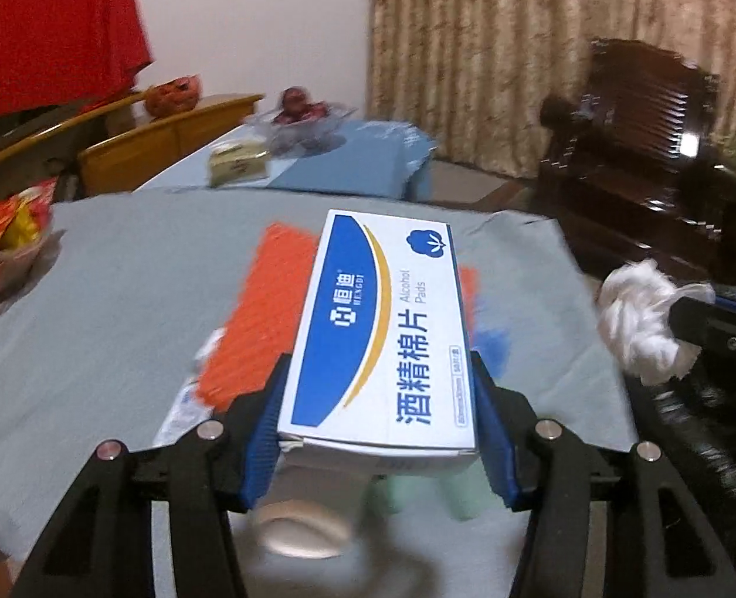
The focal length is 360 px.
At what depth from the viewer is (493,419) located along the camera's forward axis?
8.3 centimetres

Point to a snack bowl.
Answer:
(9, 247)

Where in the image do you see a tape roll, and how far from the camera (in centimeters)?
[302, 529], 16.3 centimeters

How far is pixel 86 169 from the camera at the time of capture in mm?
906

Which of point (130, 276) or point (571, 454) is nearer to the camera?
point (571, 454)

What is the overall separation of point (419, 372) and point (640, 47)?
6.524 ft

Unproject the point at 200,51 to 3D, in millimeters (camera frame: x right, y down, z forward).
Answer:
(-840, -1185, 1318)

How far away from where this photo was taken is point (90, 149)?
885 mm

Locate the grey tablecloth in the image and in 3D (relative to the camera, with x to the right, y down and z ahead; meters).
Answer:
[85, 329], at (-0.326, 0.042, 0.322)

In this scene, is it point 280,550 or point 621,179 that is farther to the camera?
point 621,179

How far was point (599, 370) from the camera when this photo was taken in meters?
0.253

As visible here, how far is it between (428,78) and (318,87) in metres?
0.723

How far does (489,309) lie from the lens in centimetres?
33.7

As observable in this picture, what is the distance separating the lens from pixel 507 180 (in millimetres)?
1983

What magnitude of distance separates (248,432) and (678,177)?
1.886 m

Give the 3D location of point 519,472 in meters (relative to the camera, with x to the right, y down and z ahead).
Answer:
(0.032, 0.038, 0.067)

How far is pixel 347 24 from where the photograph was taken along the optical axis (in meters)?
1.899

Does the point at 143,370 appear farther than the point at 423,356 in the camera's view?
Yes

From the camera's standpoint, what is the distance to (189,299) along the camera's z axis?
1.199 feet

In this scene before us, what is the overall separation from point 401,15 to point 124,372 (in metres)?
2.565
